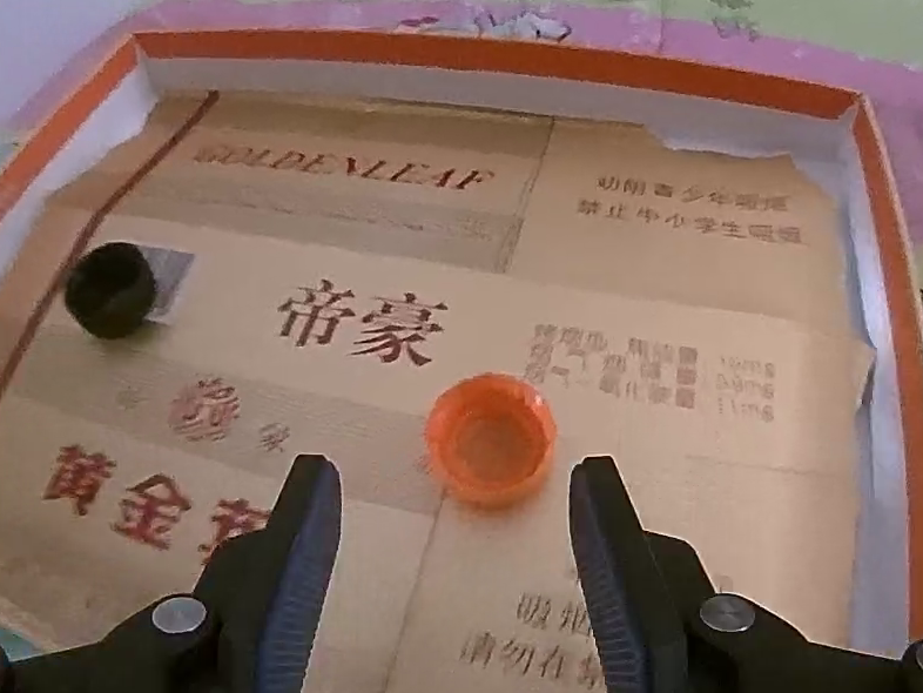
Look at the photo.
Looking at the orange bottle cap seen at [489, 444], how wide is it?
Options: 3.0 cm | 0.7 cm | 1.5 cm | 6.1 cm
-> 3.0 cm
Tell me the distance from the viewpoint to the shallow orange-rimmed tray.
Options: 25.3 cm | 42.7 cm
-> 25.3 cm
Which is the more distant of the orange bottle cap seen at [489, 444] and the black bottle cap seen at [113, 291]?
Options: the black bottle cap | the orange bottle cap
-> the black bottle cap
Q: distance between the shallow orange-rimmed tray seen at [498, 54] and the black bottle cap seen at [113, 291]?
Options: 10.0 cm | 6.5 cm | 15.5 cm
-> 15.5 cm
